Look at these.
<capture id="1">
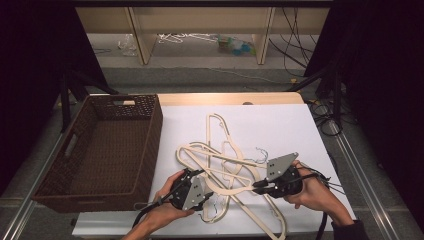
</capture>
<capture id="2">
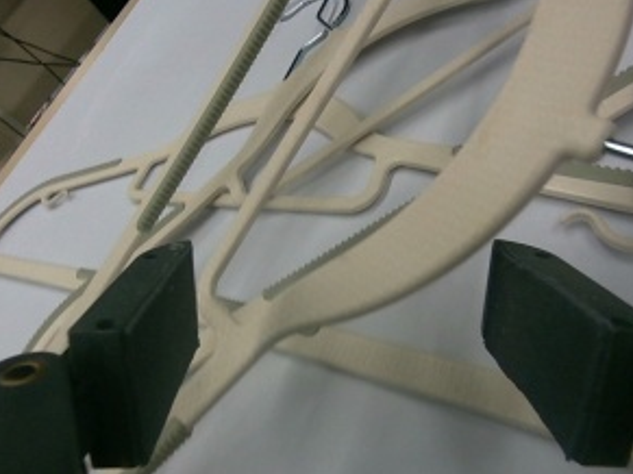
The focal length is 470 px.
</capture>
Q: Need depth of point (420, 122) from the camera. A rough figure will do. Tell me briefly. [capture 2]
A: Roughly 19 cm from the viewpoint.
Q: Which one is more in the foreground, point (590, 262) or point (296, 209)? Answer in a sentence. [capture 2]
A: That would be point (590, 262).
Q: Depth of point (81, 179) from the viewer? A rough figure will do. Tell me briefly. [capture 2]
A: 30 cm from the camera.
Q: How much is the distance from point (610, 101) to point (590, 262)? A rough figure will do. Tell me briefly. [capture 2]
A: Somewhere around 5 cm.
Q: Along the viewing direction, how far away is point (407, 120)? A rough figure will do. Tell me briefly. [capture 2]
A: Close to 19 cm.
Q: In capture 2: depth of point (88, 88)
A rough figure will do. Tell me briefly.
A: Maybe 39 cm.
